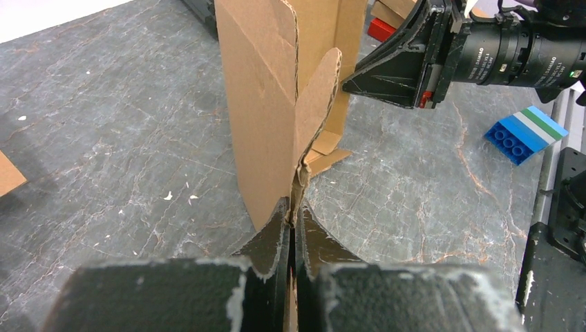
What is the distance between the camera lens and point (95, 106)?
14.42 inches

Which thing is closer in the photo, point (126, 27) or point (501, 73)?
point (501, 73)

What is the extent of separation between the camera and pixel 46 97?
363 millimetres

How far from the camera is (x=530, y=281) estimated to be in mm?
320

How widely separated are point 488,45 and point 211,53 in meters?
0.373

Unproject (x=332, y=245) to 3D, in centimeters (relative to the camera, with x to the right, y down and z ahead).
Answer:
(1.0, 2.3, 8.8)

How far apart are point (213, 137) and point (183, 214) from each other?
10.6cm

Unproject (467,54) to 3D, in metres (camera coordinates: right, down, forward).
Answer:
(0.148, -0.098, 0.258)

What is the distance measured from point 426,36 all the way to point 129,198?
324 millimetres

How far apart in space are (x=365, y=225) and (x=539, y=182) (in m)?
0.280

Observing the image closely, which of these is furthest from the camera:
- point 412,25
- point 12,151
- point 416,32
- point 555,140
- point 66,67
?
point 555,140

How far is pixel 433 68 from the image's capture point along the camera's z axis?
271 millimetres

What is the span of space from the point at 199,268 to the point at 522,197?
18.66 inches

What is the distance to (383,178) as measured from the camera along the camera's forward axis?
0.372 metres

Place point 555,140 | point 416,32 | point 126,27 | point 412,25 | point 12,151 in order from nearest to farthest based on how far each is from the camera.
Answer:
point 416,32
point 412,25
point 12,151
point 555,140
point 126,27

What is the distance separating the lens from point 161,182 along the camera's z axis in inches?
12.62

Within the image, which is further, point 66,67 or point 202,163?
point 66,67

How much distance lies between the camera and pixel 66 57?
1.342 ft

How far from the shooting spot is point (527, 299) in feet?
1.012

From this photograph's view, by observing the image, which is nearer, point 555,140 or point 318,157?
point 318,157

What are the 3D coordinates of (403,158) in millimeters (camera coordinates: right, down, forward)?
(140, -11, 398)

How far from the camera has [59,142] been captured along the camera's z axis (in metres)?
0.328

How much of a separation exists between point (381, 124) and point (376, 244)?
18.6cm
